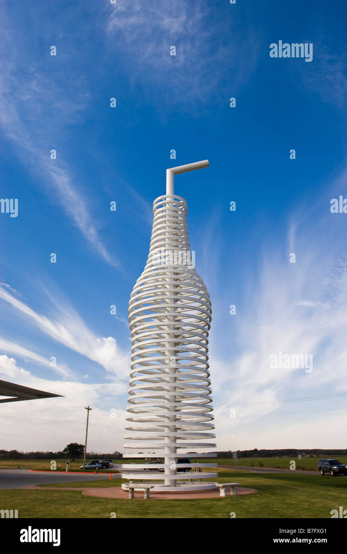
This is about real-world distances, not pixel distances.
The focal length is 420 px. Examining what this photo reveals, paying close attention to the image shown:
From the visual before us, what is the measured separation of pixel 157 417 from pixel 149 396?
1267 mm

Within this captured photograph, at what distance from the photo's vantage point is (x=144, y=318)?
21484 millimetres

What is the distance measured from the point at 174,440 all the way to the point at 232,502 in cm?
518

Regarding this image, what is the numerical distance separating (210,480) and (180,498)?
12429 mm

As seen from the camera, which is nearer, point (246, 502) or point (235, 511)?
point (235, 511)

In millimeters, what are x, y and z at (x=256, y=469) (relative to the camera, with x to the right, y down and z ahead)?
(10741, 24977, 54594)

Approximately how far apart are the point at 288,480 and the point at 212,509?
1878cm

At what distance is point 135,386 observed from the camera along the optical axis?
20.9 metres

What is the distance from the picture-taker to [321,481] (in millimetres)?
28812

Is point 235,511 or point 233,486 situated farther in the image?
point 233,486

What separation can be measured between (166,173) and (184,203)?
2.39 m

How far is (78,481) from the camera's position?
2889 cm

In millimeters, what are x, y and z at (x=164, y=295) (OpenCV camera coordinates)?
(-446, 985, 21875)

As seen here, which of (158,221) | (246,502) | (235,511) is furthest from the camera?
(158,221)

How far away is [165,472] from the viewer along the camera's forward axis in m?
19.5

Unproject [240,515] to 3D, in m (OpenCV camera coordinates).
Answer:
(1.93, 6.89, 12.13)

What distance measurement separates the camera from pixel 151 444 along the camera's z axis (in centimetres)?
1930

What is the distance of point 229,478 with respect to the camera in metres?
31.0

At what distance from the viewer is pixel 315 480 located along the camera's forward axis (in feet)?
96.3

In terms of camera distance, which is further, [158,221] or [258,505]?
[158,221]

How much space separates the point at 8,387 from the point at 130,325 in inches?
855

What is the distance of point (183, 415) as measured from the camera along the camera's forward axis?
789 inches
